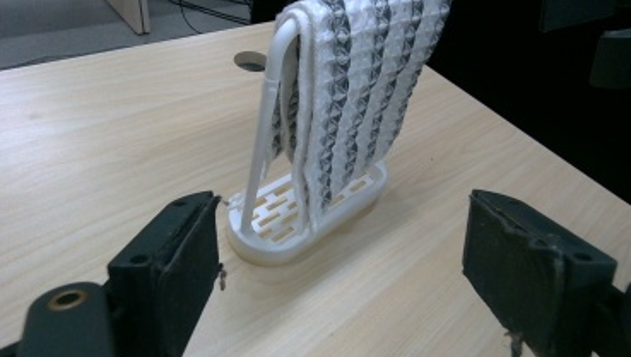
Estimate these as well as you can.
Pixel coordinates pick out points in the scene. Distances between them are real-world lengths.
Length of the straight line joining the point at column 14, row 46 and the point at column 308, row 173?
=> 164.2 cm
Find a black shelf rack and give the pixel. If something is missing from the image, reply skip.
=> skip
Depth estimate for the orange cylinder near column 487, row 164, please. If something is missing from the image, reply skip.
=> skip
How much distance separates the camera from the point at column 36, row 161?
=> 31.1 cm
Locate a rack and estimate the distance from the camera (centimeters). If something is missing from the image, reply skip.
=> column 288, row 229, 30.6 cm
Point to the cloth. If something is missing from the image, reply skip.
=> column 353, row 84
